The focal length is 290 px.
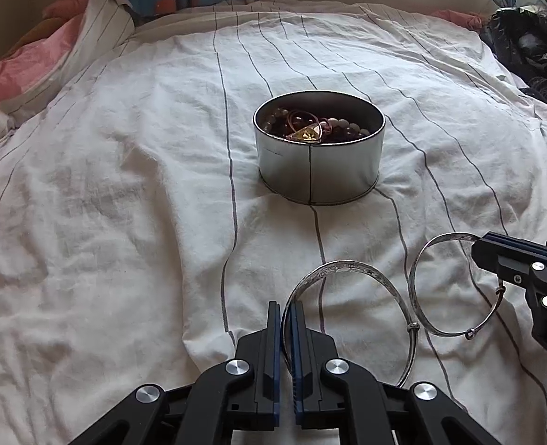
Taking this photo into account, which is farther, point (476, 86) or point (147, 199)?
point (476, 86)

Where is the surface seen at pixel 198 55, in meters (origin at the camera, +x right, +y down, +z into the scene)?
(-0.133, -0.297, 0.439)

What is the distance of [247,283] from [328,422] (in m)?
0.09

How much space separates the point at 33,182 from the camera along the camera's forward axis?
0.624 feet

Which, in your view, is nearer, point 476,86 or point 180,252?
point 180,252

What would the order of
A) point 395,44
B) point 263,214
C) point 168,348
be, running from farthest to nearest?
point 395,44
point 263,214
point 168,348

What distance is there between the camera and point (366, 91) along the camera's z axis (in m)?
0.31

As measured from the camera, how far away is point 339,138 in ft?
0.70

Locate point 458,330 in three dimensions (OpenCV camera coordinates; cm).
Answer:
(9.9, 5.7, 12.3)

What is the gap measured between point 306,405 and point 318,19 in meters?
0.79

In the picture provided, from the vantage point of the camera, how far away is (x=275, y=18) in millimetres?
603

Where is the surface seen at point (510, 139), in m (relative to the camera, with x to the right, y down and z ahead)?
(0.284, -0.106, 0.249)

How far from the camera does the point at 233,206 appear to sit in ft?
0.56

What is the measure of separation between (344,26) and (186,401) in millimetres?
790

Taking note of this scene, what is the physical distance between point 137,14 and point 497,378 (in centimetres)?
100.5

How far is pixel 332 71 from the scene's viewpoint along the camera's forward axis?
14.84 inches

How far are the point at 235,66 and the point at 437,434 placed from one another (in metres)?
0.47

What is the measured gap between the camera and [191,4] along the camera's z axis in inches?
26.59

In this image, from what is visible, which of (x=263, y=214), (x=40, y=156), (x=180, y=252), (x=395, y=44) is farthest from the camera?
(x=395, y=44)

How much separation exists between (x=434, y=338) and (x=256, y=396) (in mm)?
104

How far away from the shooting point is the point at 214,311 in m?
0.13

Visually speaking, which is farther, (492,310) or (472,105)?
(472,105)

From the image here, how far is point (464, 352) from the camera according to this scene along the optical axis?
0.375ft
